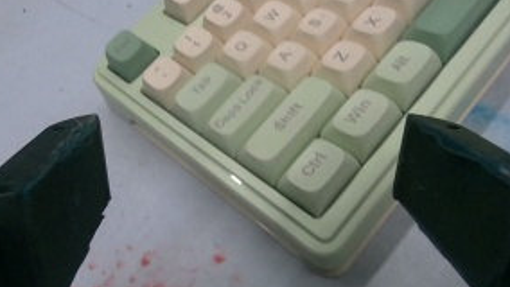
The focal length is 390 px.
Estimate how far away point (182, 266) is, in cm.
15.4
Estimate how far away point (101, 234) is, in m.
0.174
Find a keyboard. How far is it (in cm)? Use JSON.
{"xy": [297, 43], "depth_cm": 14.8}
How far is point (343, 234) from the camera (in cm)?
12.0
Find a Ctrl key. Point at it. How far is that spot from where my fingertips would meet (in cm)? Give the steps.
Where the fingertips would meet: pixel (249, 146), depth: about 10.8 cm
Ctrl key: pixel (311, 183), depth: about 12.1 cm
Forward = object depth - fingertip depth = 12.1 - 10.8 = 1.3 cm
Right of the fingertips: about 2.0 cm
Down from the fingertips: about 1.1 cm
Distance = sqrt(forward^2 + right^2 + down^2) = sqrt(1.3^2 + 2.0^2 + 1.1^2) = 2.6 cm
